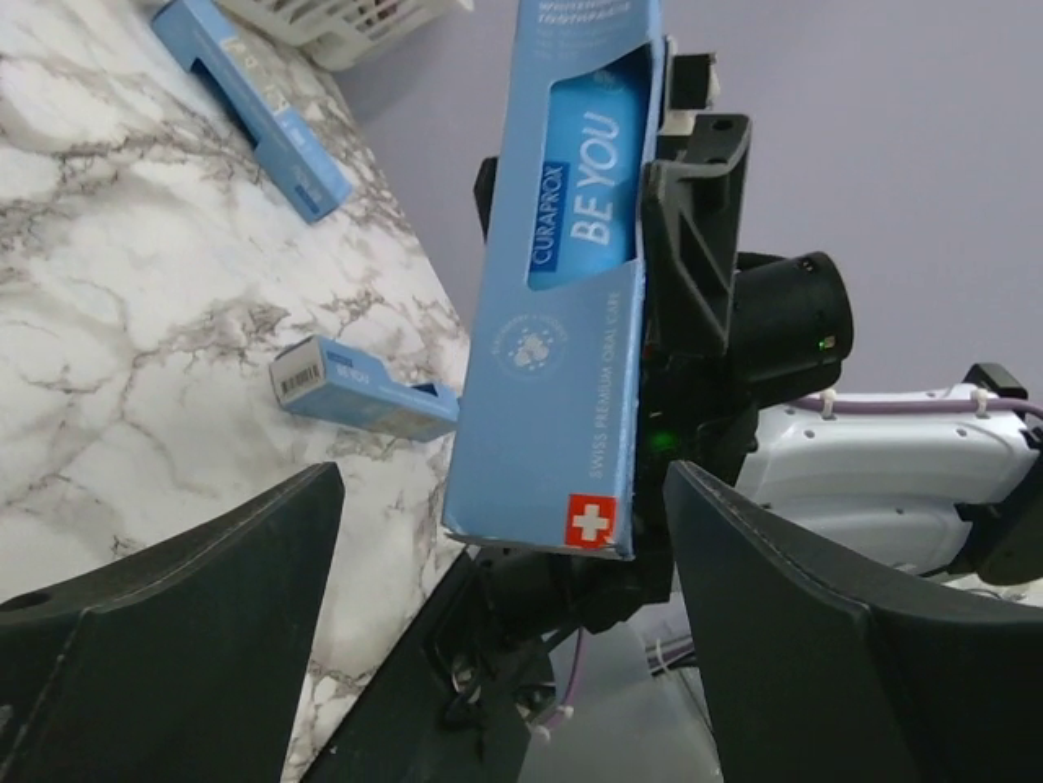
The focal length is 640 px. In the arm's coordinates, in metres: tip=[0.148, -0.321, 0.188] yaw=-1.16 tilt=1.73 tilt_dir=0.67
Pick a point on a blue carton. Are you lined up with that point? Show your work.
Blue carton: at (541, 473)
Spot straight below the gripper: (25, 706)
Offset right in the picture ≈ -0.007 m, ignoring height (the point only appears right of the landing spot because of the viewpoint)
Offset up in the picture ≈ -0.017 m, ignoring height (the point only appears above the landing spot because of the viewpoint)
Picture right, in the arm's axes = (cos(yaw), sin(yaw)) = (cos(-1.16), sin(-1.16)) = (0.399, -0.917)
Picture up, in the arm's axes = (-sin(yaw), cos(yaw)) = (0.917, 0.399)
Move = offset right × picture right + offset up × picture up = -0.007 × (0.399, -0.917) + (-0.017) × (0.917, 0.399) = (-0.018, 0.000) m
Goal = tip + move = (0.148, -0.321) + (-0.018, 0.000) = (0.130, -0.321) m
Distance to move = √((-0.018)² + 0.000²) = 0.018 m
Lined up (within 0.02 m)? 0.018 < 0.02, so yes
